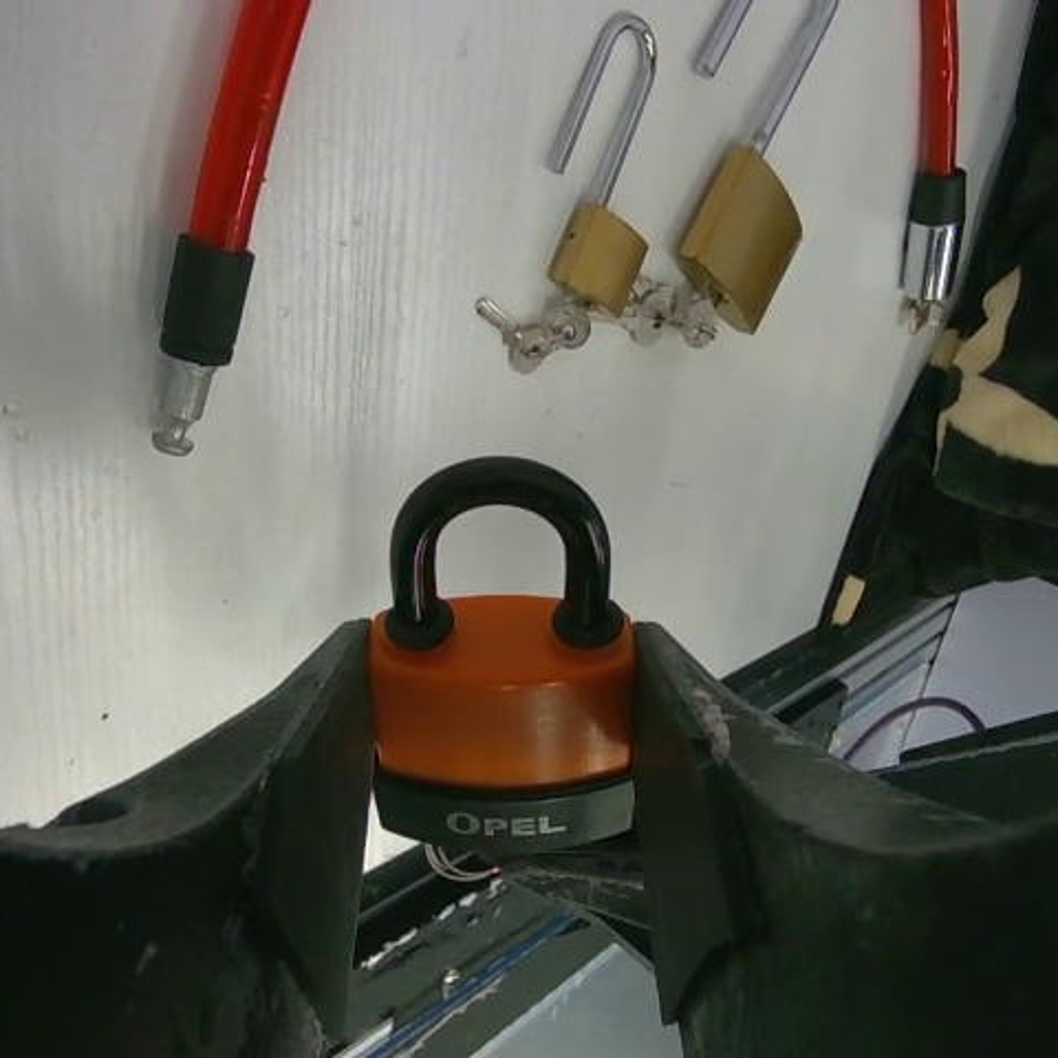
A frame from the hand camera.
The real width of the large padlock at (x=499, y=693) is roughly 4 centimeters.
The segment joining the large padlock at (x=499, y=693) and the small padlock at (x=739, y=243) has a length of 24 centimeters.
